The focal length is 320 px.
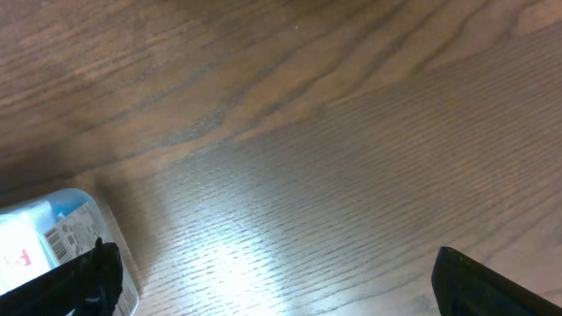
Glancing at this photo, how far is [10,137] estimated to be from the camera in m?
0.225

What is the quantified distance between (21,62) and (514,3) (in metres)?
0.353

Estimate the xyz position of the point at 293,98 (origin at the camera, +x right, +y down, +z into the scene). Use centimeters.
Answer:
(0.9, -4.4, 23.1)

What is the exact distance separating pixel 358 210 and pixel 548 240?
0.551 ft

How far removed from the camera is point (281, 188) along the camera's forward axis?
0.245 m

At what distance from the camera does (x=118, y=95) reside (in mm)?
224

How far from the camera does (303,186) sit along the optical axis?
0.806 ft

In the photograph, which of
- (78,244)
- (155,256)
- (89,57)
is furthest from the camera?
(155,256)

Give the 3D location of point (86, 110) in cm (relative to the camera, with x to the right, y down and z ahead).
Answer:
(-14.1, -3.5, 22.5)

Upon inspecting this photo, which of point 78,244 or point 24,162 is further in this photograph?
point 24,162

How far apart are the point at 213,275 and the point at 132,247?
6.8 cm

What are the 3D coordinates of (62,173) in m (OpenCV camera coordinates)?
(-0.164, 0.012, 0.233)

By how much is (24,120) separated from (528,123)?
379 millimetres

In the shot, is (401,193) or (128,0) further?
(401,193)

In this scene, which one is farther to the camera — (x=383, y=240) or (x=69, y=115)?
(x=383, y=240)

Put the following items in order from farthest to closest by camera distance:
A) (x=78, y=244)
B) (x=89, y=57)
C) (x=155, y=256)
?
(x=155, y=256) → (x=89, y=57) → (x=78, y=244)

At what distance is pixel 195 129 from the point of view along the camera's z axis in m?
0.232

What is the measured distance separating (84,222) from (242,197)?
0.354 feet

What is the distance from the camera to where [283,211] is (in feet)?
0.817

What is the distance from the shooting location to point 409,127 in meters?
0.241

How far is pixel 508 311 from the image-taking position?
0.067m

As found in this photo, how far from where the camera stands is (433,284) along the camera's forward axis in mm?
99

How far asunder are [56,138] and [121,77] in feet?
0.222
